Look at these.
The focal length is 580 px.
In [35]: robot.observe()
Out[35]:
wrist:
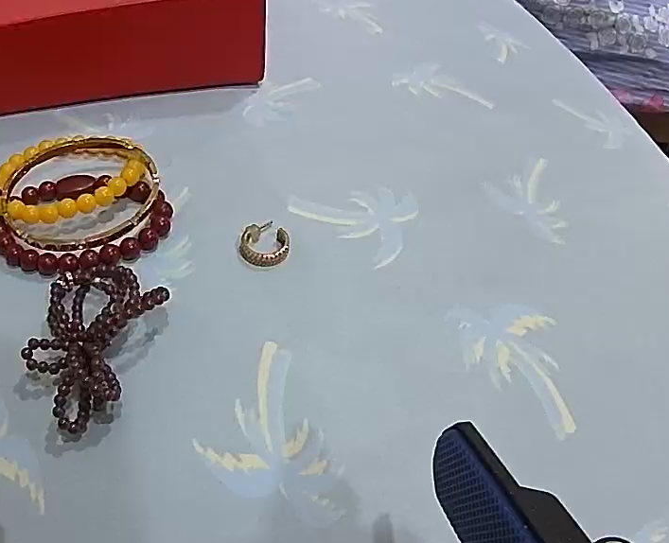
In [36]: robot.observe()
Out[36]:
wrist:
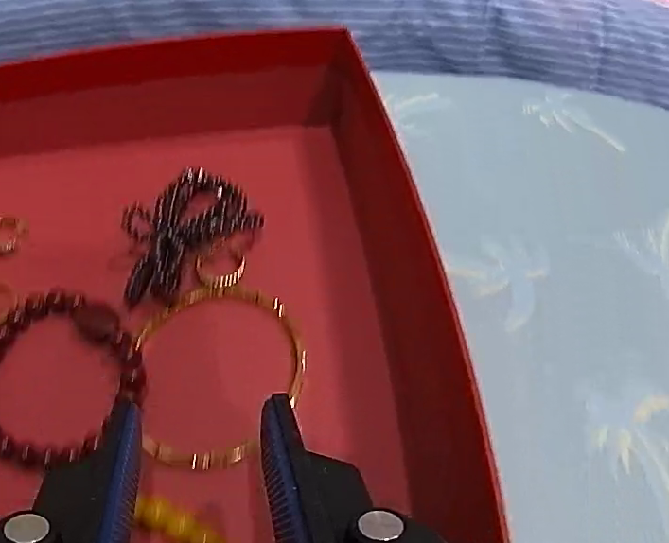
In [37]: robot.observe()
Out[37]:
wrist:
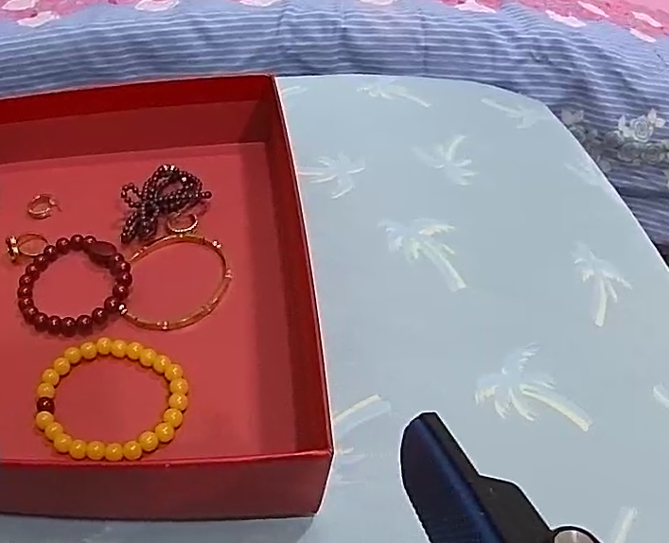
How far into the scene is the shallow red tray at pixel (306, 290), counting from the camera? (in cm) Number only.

22.6

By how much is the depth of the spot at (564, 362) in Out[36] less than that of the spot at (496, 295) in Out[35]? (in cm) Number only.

2.8

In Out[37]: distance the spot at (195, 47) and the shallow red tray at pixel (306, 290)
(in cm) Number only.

29.7

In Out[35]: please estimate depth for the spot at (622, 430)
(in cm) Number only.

17.8

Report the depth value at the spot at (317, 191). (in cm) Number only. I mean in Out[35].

23.6

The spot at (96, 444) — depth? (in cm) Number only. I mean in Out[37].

20.7

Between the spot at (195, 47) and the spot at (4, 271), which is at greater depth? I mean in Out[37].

spot at (195, 47)

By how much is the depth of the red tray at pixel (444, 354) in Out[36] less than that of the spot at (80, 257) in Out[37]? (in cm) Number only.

14.9

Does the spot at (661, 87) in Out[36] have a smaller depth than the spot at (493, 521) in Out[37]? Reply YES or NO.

NO.

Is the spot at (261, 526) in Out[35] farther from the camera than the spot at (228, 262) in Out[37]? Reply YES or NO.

NO.

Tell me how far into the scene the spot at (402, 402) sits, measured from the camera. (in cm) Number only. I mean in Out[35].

17.7

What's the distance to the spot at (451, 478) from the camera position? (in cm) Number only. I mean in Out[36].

12.7

